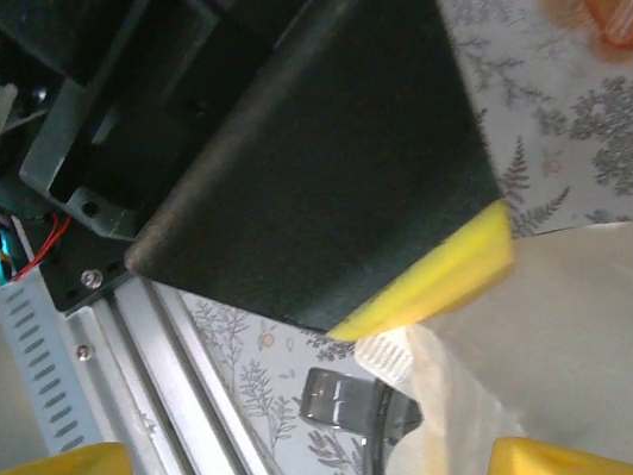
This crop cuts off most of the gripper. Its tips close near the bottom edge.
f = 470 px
The sideways and vertical offset from the gripper's axis to the flowered table cover at (582, 130) is 0.170m right and 0.039m up.
